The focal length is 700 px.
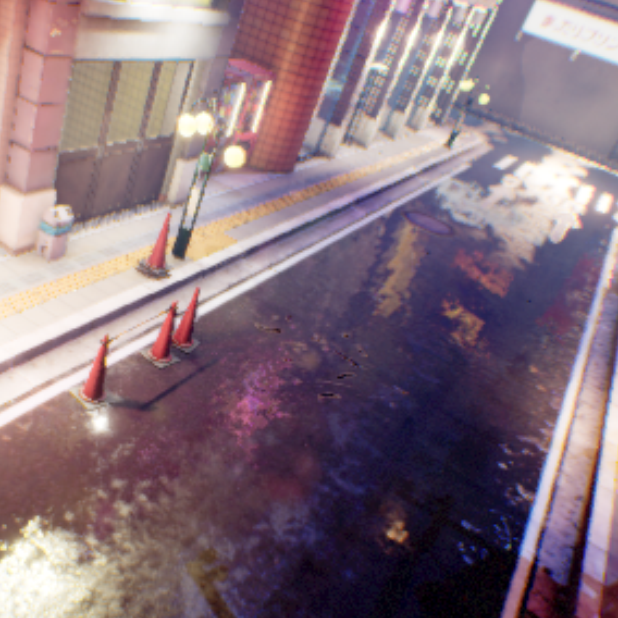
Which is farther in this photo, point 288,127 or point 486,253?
point 486,253

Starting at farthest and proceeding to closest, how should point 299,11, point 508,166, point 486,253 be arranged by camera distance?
1. point 508,166
2. point 486,253
3. point 299,11

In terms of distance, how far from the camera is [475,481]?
8948 mm

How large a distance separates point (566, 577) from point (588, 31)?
110 feet

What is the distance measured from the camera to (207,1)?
10776mm

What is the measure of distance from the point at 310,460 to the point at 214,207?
6.79 meters

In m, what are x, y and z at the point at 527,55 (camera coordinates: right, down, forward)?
(10.14, -12.05, 37.30)

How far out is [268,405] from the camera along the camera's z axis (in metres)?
8.71

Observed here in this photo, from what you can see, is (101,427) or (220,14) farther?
(220,14)

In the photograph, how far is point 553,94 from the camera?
37348 mm

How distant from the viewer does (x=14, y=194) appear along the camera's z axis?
888cm

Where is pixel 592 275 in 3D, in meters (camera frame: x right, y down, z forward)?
(6.89, -0.72, 19.06)

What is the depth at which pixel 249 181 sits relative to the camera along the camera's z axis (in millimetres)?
15567

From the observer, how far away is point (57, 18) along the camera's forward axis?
809cm

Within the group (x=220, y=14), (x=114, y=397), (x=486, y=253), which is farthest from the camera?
(x=486, y=253)

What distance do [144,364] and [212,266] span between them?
10.1 feet

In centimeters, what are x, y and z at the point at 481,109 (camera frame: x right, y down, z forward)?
(838, -991, 3856)

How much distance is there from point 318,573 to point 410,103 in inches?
790

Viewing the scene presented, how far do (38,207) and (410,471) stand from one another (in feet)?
19.6

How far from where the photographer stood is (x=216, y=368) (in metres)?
9.00

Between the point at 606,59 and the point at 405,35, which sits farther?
the point at 606,59

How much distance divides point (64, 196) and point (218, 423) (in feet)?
14.5

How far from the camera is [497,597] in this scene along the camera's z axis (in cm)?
726
